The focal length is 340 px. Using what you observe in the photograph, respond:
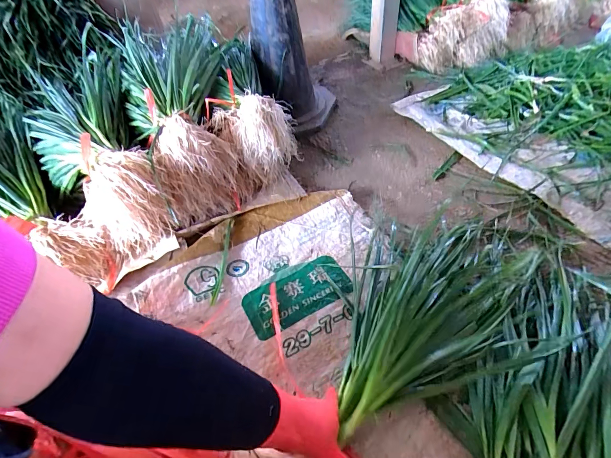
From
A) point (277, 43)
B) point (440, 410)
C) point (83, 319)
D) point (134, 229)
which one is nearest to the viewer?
point (83, 319)

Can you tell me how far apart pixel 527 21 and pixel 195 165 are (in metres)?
1.653

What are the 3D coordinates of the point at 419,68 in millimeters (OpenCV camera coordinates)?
(485, -680, 1410)

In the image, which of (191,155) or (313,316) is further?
(191,155)

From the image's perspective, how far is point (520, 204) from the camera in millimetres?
853

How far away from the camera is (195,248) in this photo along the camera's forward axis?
0.806m

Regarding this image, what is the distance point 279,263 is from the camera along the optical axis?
0.790 m

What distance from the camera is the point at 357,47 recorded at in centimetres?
161.3

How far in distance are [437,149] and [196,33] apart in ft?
2.640

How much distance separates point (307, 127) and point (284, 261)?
591mm

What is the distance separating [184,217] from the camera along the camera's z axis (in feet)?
2.717

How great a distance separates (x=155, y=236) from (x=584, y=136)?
1.214 m

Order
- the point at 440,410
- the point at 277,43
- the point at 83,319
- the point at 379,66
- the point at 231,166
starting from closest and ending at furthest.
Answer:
1. the point at 83,319
2. the point at 440,410
3. the point at 231,166
4. the point at 277,43
5. the point at 379,66

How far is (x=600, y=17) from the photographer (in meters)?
1.723

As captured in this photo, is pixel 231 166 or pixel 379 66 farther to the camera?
pixel 379 66

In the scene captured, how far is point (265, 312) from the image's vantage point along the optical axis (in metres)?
0.696

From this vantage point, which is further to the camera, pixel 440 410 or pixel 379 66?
pixel 379 66

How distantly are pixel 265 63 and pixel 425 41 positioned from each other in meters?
0.698

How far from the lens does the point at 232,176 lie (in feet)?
2.877

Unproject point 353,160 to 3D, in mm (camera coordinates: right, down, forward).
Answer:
(149, -212, 1045)

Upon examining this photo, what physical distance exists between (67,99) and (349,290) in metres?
0.913

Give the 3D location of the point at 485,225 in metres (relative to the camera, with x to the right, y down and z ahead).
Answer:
(0.436, -0.008, 0.805)

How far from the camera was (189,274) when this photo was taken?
2.443ft
